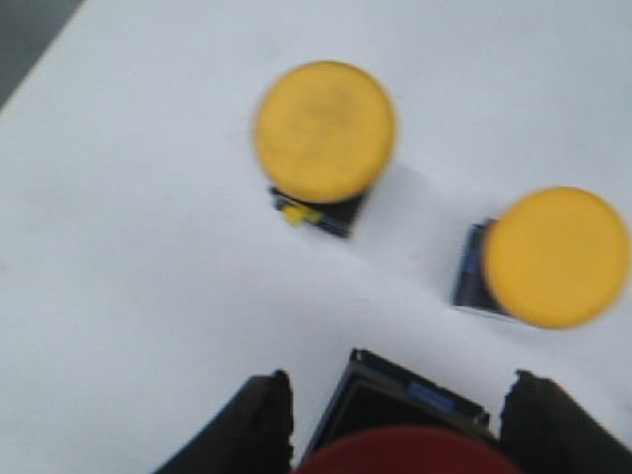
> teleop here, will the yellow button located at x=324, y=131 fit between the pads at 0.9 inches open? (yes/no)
no
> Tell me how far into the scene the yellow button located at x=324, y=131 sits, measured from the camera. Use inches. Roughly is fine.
7 inches or so.
